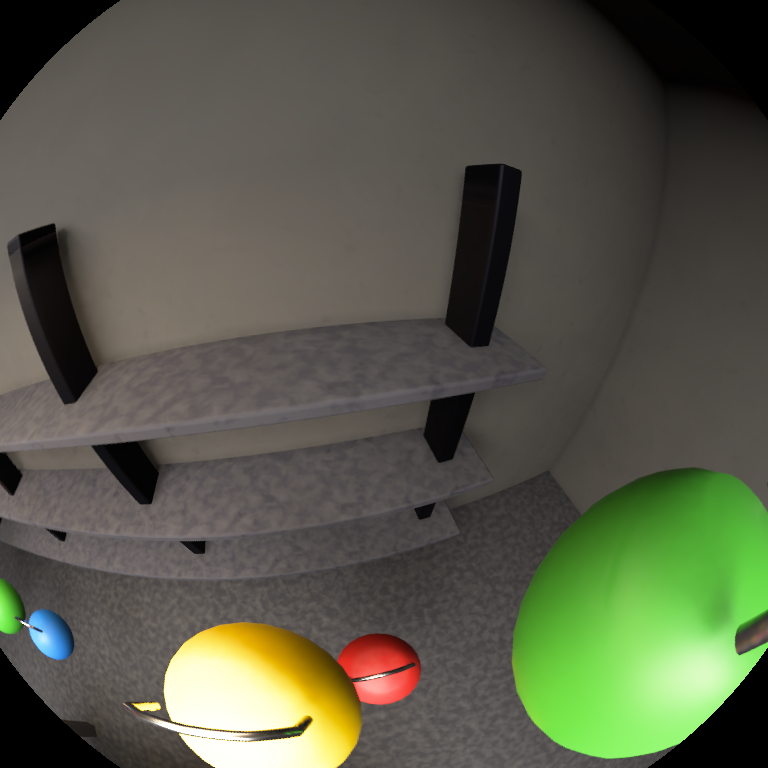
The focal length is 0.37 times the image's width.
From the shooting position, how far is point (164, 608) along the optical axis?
0.977 meters

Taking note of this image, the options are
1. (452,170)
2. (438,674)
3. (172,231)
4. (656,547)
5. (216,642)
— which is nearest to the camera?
(656,547)

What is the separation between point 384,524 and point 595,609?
1355 millimetres

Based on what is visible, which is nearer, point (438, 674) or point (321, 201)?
point (321, 201)

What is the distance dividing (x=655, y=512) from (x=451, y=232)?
80.8 centimetres

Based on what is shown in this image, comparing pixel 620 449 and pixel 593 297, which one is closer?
pixel 593 297

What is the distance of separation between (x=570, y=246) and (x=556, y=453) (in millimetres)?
1718

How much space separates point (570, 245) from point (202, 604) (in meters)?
2.683

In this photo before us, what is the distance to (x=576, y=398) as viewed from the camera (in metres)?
1.533

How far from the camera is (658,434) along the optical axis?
3.658ft

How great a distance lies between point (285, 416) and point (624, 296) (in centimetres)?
175.5

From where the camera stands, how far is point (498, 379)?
63.0 centimetres

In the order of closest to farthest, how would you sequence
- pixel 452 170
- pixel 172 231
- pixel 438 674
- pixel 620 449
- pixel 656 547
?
pixel 656 547, pixel 172 231, pixel 452 170, pixel 438 674, pixel 620 449

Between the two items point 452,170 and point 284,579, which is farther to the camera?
point 284,579

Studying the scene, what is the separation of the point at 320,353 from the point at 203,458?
0.729 meters

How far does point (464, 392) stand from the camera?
61.7 centimetres

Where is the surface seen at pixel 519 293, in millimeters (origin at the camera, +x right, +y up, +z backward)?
(499, 334, -916)

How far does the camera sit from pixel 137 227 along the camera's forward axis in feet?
1.430

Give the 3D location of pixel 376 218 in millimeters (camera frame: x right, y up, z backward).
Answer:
(-20, 430, -643)

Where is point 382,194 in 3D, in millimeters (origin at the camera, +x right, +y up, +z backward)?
(-4, 486, -607)

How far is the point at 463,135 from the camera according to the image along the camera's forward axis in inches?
21.20

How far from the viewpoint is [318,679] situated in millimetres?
256

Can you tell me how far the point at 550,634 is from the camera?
10.0cm
